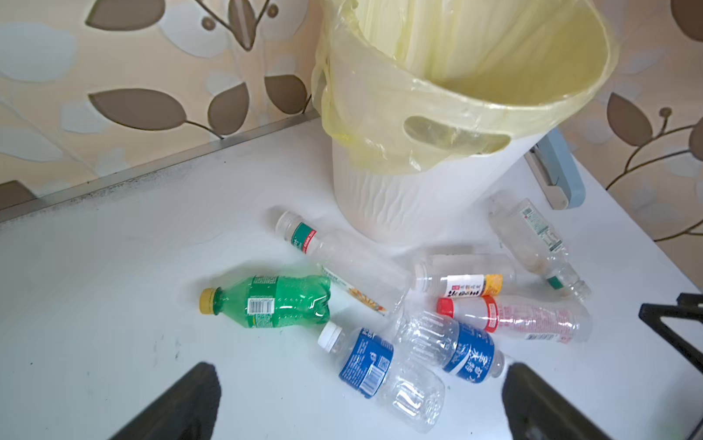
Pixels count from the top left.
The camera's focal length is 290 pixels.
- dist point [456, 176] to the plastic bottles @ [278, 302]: 246 mm
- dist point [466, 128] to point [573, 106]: 85 mm
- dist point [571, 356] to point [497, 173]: 322 mm
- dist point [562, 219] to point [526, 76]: 303 mm
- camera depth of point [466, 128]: 215 mm
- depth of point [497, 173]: 295 mm
